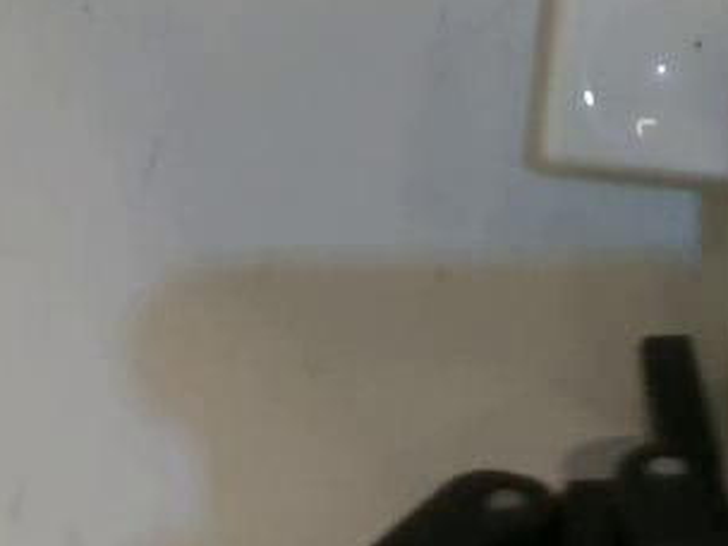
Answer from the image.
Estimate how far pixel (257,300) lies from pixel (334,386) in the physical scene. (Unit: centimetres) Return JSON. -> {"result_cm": 2}
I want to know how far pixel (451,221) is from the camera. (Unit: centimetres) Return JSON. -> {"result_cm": 22}
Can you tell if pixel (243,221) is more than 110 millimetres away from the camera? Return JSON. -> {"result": true}
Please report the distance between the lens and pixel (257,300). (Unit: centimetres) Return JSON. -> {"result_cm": 23}
